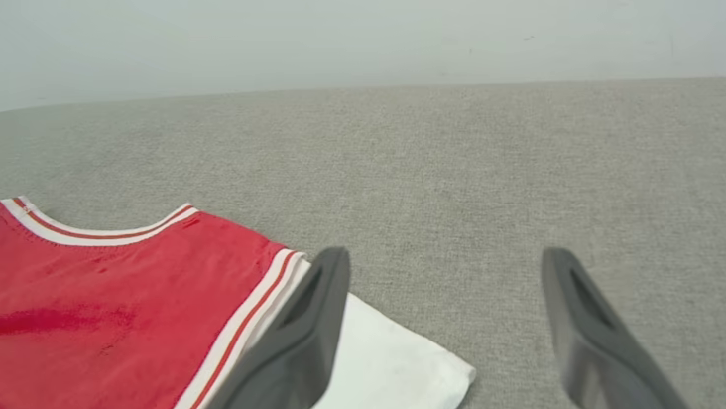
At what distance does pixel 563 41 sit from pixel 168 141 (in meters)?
0.432

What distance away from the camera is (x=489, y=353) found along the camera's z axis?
0.219m

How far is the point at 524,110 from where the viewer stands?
0.383 metres

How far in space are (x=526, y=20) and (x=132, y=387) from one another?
1.699ft

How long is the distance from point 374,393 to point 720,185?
0.241m

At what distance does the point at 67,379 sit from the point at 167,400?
0.191ft

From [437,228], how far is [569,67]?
15.18 inches

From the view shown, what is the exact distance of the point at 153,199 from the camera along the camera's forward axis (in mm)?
376

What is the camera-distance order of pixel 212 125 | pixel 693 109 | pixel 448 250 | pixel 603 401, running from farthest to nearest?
1. pixel 212 125
2. pixel 693 109
3. pixel 448 250
4. pixel 603 401

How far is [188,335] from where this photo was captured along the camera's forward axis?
26.5cm

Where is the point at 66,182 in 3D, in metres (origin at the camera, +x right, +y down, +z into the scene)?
(-0.236, -0.017, 0.426)

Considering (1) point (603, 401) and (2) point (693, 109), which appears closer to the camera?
(1) point (603, 401)

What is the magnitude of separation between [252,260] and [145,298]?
0.204 feet

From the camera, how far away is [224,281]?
28.6 cm

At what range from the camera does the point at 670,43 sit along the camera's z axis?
510 millimetres

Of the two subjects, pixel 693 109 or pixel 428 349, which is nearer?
pixel 428 349

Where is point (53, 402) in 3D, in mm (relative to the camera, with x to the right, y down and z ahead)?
(-143, 92, 239)

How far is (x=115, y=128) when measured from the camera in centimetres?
50.3

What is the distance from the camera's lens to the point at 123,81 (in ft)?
2.503

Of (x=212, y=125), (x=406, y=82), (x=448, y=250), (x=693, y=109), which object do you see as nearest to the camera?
(x=448, y=250)

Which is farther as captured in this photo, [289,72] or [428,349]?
[289,72]

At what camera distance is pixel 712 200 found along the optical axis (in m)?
0.260

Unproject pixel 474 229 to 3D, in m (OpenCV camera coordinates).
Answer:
(0.066, 0.014, 0.279)
